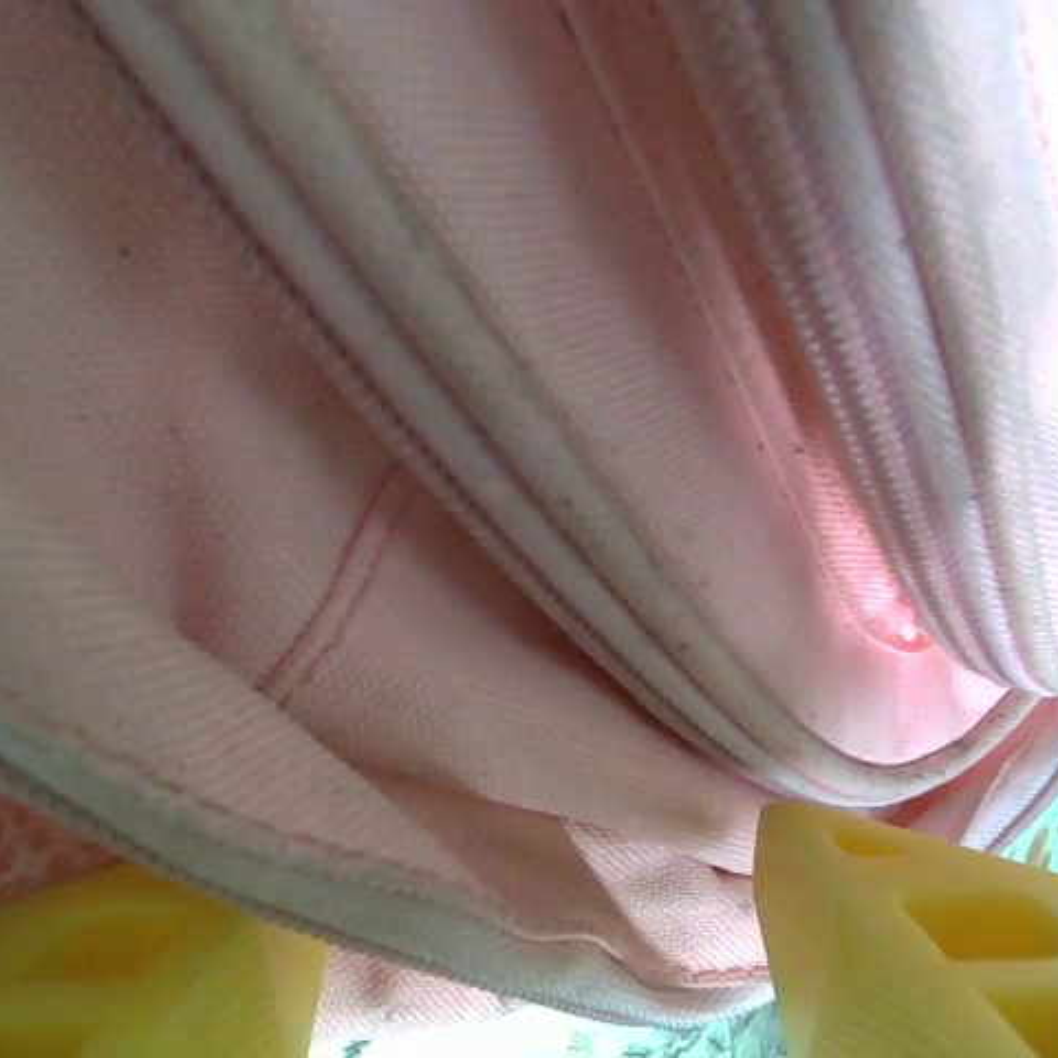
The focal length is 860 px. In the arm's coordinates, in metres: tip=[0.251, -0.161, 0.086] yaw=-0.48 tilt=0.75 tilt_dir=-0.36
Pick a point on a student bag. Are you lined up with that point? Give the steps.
Student bag: pixel (479, 444)
Where the gripper would land if it went straight down: (546, 844)
Offset right in the picture ≈ -0.006 m
Offset up in the picture ≈ 0.046 m
Picture right, in the arm's axes = (cos(yaw), sin(yaw)) = (cos(-0.48), sin(-0.48)) = (0.887, -0.462)
Picture up, in the arm's axes = (-sin(yaw), cos(yaw)) = (0.462, 0.887)
Move = offset right × picture right + offset up × picture up = -0.006 × (0.887, -0.462) + 0.046 × (0.462, 0.887) = (0.016, 0.044) m
Target = tip + move = (0.251, -0.161) + (0.016, 0.044) = (0.267, -0.117) m
Length of the move = √(0.016² + 0.044²) = 0.047 m
Lined up (within 0.02 m)? 0.047 ≥ 0.02, so no
